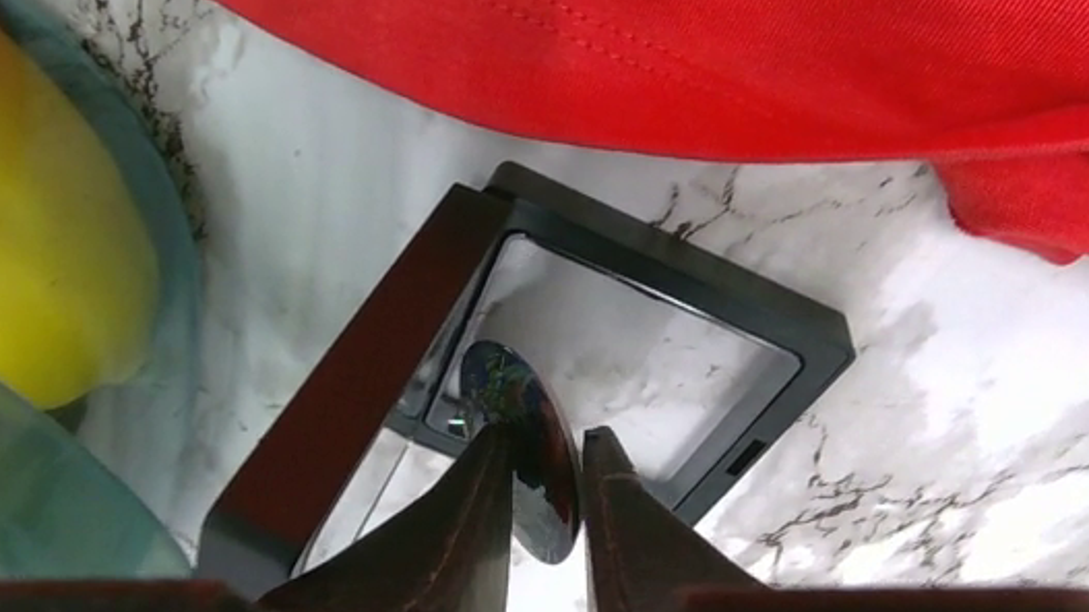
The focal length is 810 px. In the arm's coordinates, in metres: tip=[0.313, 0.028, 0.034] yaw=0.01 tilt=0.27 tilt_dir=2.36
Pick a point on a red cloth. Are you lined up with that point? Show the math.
Red cloth: pixel (1007, 9)
Going straight down, the gripper lands at: (549, 442)
Offset right in the image ~ 0.059 m
Offset up in the image ~ 0.077 m
Image right, in the arm's axes = (cos(yaw), sin(yaw)) = (cos(0.01), sin(0.01)) = (1.000, 0.010)
Image up, in the arm's axes = (-sin(yaw), cos(yaw)) = (-0.010, 1.000)
Move = offset right * image right + offset up * image up = 0.059 * (1.000, 0.010) + 0.077 * (-0.010, 1.000) = (0.058, 0.078) m
Target = tip + move = (0.313, 0.028) + (0.058, 0.078) = (0.371, 0.106) m
Distance to move = sqrt(0.058**2 + 0.078**2) = 0.097 m
Lined up (within 0.02 m)? 0.097 >= 0.02, so no
